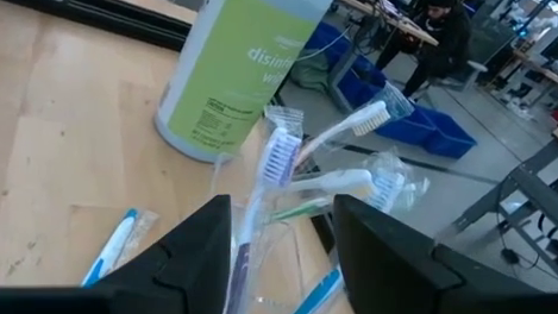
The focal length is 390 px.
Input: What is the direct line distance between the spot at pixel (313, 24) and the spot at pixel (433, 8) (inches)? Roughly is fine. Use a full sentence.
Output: The actual distance between the spot at pixel (313, 24) and the spot at pixel (433, 8) is close to 129 inches.
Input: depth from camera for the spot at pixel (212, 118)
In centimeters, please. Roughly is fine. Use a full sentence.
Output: From the lens, the spot at pixel (212, 118) is about 38 centimeters away.
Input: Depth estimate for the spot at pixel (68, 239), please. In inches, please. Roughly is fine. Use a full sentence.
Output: The depth of the spot at pixel (68, 239) is 11 inches.
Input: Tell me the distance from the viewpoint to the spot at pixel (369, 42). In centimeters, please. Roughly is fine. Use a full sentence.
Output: The estimated depth of the spot at pixel (369, 42) from the camera is 316 centimeters.
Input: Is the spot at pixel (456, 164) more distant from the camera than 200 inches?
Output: No.
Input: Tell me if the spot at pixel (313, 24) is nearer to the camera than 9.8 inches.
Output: No.
